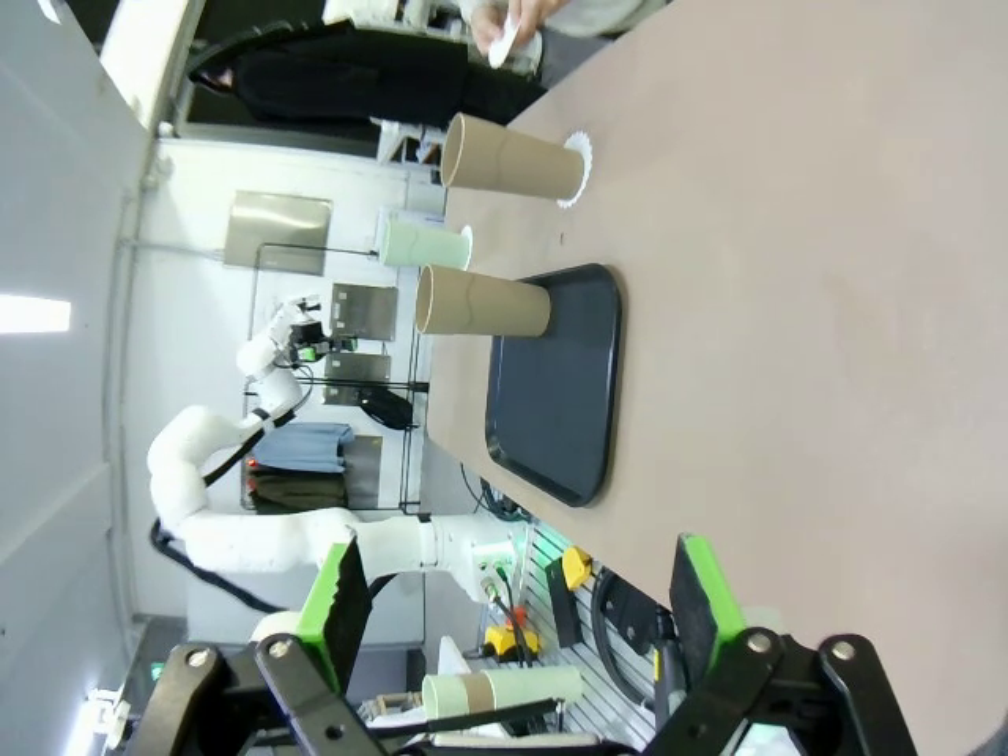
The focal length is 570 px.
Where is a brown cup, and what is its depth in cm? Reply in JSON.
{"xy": [457, 300], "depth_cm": 64.9}
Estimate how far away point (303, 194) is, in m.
4.097
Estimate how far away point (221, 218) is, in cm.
388.9
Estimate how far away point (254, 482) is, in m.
4.017
